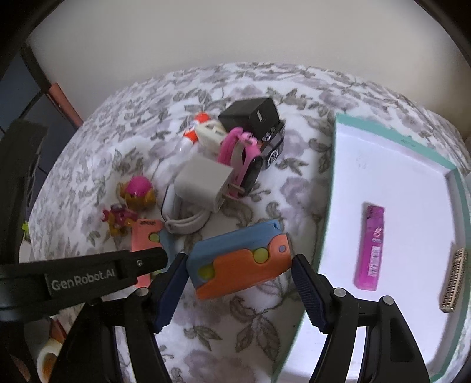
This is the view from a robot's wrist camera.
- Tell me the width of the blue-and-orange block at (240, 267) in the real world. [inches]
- ~1.5 in
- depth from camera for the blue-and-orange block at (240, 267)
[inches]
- ~4.1 in
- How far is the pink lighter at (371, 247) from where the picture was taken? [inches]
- ~4.9 in
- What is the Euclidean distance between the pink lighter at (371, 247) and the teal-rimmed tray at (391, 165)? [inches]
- ~4.8 in
